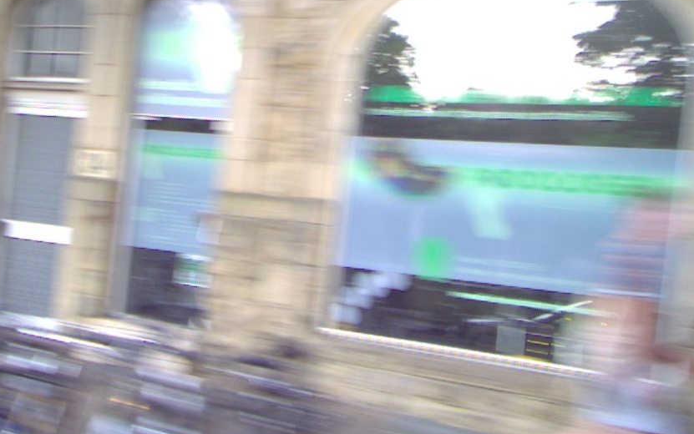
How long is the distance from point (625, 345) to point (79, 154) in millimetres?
5675

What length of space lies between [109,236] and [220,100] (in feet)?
5.53

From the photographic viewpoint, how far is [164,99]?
26.7ft

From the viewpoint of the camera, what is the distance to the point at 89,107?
8.11 meters

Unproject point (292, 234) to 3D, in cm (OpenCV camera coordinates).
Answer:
(-50, 16, 742)

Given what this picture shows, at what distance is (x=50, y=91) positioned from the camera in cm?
846

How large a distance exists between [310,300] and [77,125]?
10.3ft

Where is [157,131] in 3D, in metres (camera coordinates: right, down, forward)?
(-2.16, -0.93, 9.25)

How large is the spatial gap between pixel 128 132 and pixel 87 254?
1254 mm

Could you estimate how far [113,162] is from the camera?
8.00 meters

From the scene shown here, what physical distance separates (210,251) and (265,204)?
2.43ft

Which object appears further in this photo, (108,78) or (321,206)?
(108,78)

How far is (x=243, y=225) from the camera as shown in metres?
7.56

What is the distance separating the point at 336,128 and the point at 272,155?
0.64 meters

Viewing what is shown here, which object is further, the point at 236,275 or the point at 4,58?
the point at 4,58

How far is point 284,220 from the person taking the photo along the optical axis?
749 centimetres

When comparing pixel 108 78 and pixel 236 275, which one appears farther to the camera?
pixel 108 78

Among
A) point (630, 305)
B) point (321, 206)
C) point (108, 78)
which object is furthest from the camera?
point (108, 78)

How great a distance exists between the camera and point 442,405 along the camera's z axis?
6.80 meters

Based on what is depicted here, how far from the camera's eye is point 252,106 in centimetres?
767

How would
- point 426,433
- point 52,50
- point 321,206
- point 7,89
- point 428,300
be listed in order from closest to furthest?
1. point 426,433
2. point 321,206
3. point 7,89
4. point 52,50
5. point 428,300

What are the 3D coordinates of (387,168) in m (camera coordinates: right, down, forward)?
(0.33, -0.40, 7.20)

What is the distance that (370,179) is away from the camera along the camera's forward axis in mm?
7269
